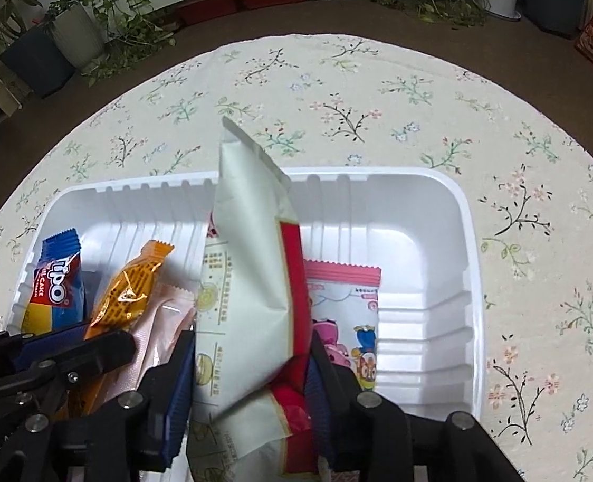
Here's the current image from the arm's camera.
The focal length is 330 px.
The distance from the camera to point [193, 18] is 1.506 m.
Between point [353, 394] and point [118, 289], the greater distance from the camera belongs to point [118, 289].
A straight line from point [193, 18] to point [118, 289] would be 1.966 m long.
